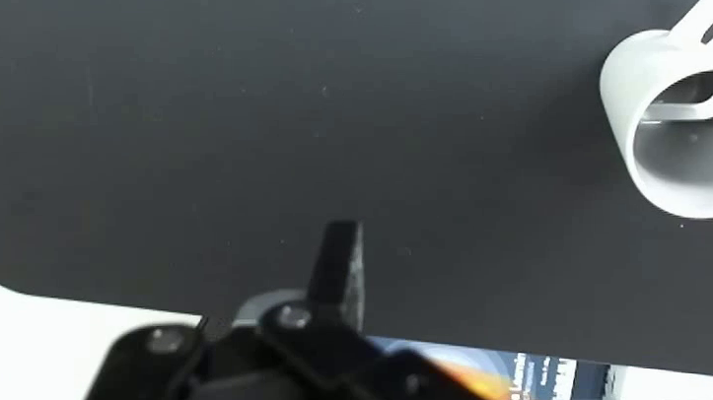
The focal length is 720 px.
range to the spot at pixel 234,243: 56.3 cm
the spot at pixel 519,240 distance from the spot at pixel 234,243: 21.5 cm
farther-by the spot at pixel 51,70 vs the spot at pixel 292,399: 41.0 cm
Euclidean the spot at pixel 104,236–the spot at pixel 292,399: 49.5 cm
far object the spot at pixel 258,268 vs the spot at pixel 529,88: the spot at pixel 258,268
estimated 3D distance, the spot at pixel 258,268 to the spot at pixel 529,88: 24.7 cm
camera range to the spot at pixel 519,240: 52.9 cm
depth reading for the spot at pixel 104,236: 57.7 cm
